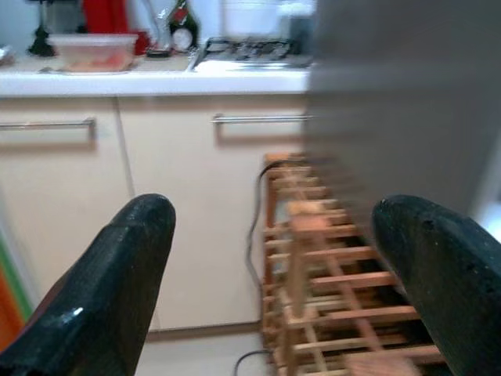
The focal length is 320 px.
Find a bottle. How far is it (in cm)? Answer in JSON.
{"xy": [183, 27], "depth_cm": 93.6}
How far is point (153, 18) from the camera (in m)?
0.985
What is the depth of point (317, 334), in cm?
50.8
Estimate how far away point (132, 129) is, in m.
0.648
